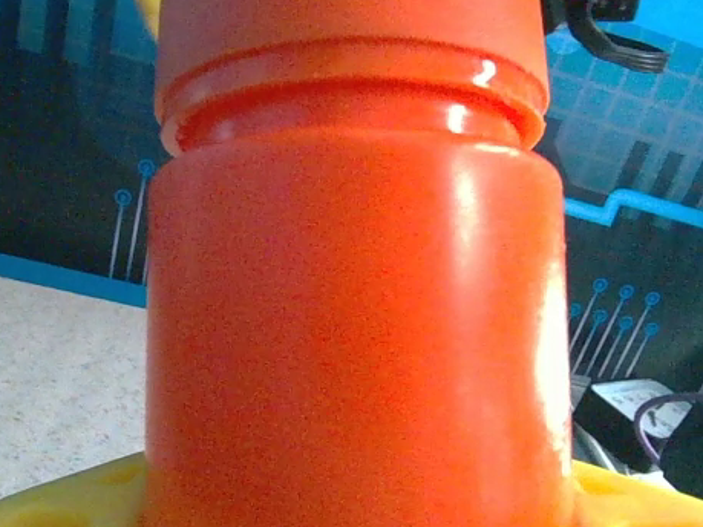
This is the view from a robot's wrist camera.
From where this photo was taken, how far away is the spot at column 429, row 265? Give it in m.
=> 0.054 metres
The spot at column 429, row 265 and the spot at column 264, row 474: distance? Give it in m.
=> 0.024 metres
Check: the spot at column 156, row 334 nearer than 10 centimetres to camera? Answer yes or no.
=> yes
